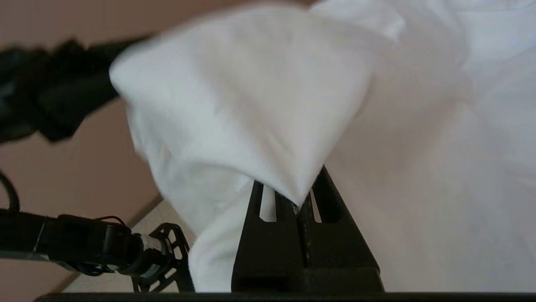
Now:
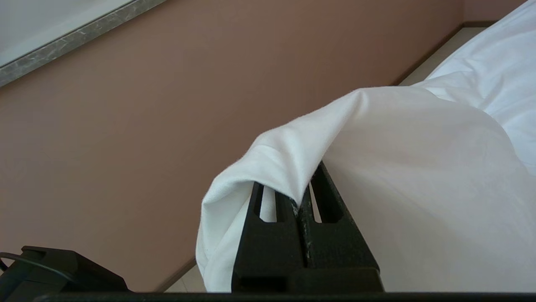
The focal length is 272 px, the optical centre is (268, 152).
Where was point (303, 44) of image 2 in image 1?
out of view
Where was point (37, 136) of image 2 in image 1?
out of view
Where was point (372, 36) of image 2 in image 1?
out of view
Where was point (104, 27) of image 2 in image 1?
out of view
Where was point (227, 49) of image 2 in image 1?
out of view
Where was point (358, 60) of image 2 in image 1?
out of view
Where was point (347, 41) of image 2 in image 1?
out of view
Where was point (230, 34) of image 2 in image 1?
out of view
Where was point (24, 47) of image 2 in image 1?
out of view
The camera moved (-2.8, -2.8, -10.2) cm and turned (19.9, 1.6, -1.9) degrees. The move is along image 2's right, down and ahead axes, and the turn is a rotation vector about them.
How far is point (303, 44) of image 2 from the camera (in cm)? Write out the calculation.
Match in image 1: out of view, so can't triangulate
Depth ≈ 125.2 cm
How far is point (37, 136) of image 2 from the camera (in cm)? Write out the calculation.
Match in image 1: out of view, so can't triangulate
Depth ≈ 84.3 cm
